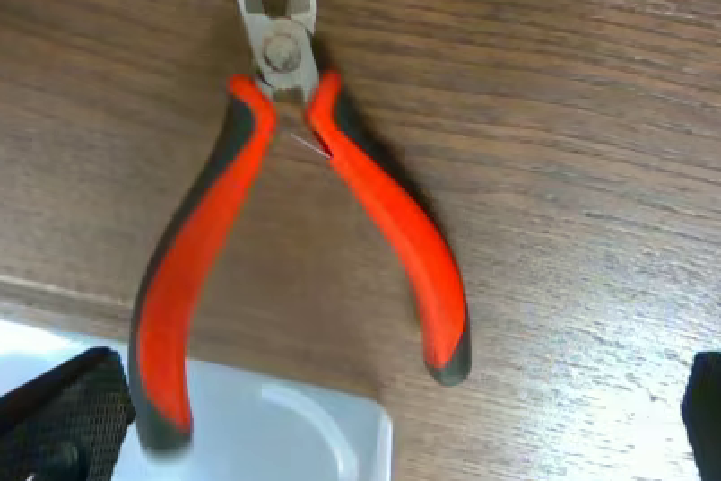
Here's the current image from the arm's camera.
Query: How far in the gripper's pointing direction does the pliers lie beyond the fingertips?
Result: roughly 5.8 cm
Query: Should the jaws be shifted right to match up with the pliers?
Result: no
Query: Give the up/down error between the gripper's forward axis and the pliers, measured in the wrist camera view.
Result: up 4.4 cm
